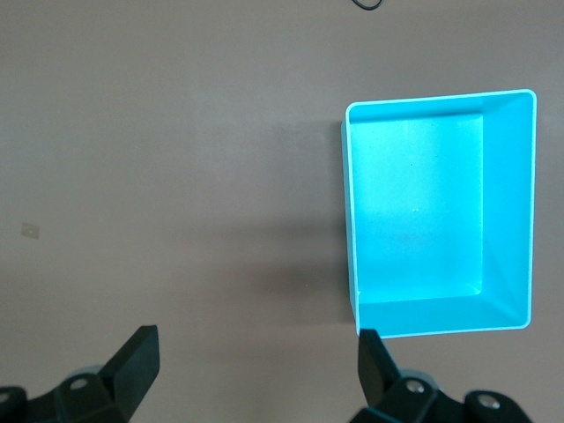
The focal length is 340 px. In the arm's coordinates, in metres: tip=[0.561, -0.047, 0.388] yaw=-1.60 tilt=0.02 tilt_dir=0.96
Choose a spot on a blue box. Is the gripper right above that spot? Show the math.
Blue box: pixel (352, 221)
Spot straight below the gripper: (279, 224)
Offset right in the image: about 0.101 m
Offset up in the image: about 0.015 m
Image right, in the arm's axes = (cos(yaw), sin(yaw)) = (cos(-1.60), sin(-1.60)) = (-0.029, -1.000)
Image up, in the arm's axes = (-sin(yaw), cos(yaw)) = (1.000, -0.029)
Move = offset right * image right + offset up * image up = 0.101 * (-0.029, -1.000) + 0.015 * (1.000, -0.029) = (0.012, -0.101) m
Goal = tip + move = (0.561, -0.047) + (0.012, -0.101) = (0.573, -0.148) m
Length of the move = sqrt(0.012^2 + (-0.101)^2) = 0.102 m
Lined up (within 0.02 m)? 0.102 >= 0.02, so no
